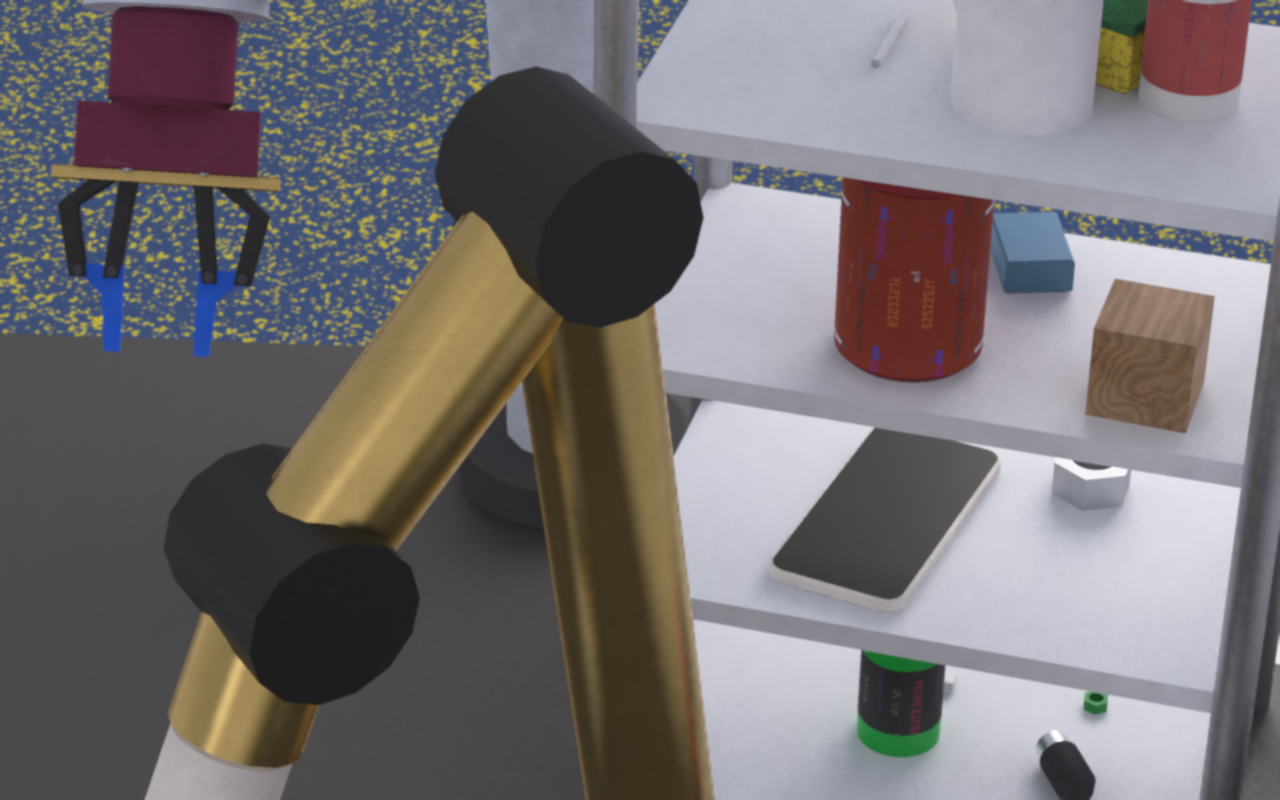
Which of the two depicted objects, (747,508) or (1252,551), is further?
(747,508)

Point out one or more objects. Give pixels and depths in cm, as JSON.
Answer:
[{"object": "plug", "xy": [1065, 767], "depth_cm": 179.7}, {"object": "block", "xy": [1031, 253], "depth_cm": 172.1}]

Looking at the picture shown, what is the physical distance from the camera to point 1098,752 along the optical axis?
6.044ft

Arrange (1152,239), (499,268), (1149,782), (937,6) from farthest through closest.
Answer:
1. (1152,239)
2. (1149,782)
3. (937,6)
4. (499,268)

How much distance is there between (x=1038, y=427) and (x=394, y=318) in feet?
1.52

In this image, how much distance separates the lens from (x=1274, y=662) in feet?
6.17

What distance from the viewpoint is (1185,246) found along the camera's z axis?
13.275 feet

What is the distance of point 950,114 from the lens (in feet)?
5.25

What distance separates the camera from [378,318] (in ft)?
12.73

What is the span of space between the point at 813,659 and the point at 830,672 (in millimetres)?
15

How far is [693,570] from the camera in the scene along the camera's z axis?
1.75 meters

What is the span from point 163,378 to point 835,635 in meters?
0.63

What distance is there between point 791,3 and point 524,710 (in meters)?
0.44

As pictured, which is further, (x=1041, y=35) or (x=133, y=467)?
(x=133, y=467)

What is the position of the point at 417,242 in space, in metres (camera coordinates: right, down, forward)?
(-0.266, -0.188, 4.029)

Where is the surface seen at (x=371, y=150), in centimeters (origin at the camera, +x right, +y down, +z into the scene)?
(-33.6, -31.3, 422.0)

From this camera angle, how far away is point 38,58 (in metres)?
4.42

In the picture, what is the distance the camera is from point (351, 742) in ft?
6.11
